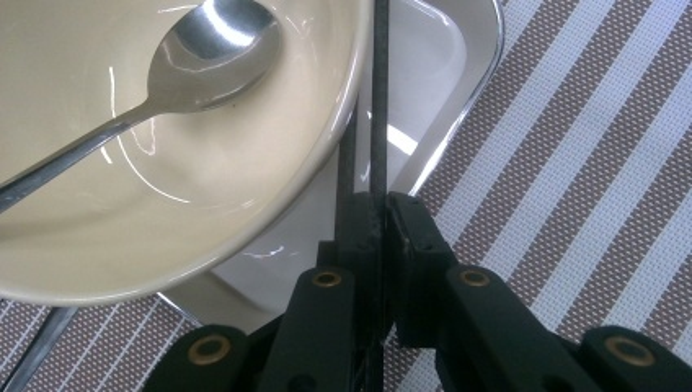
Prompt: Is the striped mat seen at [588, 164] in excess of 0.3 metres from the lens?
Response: no

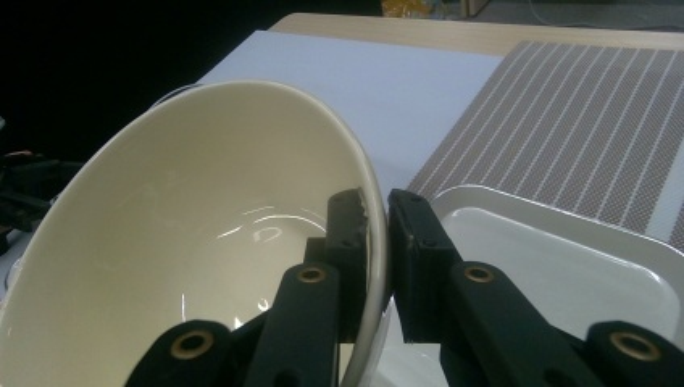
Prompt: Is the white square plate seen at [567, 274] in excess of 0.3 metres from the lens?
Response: no

